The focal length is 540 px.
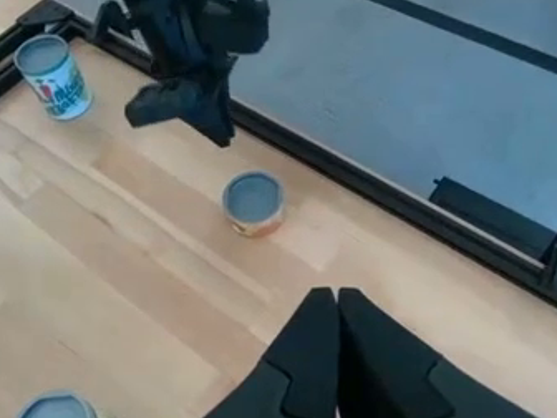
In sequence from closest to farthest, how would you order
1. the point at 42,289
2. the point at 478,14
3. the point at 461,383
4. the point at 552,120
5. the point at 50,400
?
the point at 461,383, the point at 50,400, the point at 42,289, the point at 552,120, the point at 478,14

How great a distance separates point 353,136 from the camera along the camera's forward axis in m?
1.706

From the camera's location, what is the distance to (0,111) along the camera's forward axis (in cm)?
71.4

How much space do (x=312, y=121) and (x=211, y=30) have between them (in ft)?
4.267

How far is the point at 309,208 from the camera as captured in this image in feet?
1.968

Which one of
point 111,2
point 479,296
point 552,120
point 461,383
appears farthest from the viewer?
point 552,120

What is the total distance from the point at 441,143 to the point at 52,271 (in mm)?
1345

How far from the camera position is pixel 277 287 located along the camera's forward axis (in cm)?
55.4

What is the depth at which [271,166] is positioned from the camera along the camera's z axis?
63.3 cm

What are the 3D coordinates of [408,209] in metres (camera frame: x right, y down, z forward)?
(0.140, 0.001, 0.579)

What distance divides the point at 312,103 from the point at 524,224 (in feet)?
3.233

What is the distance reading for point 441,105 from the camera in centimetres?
174.4

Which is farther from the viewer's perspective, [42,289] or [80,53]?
[80,53]

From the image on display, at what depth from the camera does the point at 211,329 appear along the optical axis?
0.537 metres

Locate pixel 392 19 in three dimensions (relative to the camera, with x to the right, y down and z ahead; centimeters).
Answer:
(41.4, -68.8, 196.1)

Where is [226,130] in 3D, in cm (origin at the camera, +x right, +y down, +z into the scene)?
(-5.1, -7.7, 53.2)

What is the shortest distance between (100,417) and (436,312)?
1.104 ft

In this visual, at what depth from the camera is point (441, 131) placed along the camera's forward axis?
1.689 meters

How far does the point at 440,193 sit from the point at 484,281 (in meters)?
0.484

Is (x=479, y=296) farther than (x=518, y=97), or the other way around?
(x=518, y=97)

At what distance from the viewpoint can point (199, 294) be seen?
21.97 inches

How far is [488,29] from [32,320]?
1.838 metres

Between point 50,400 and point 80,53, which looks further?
point 80,53
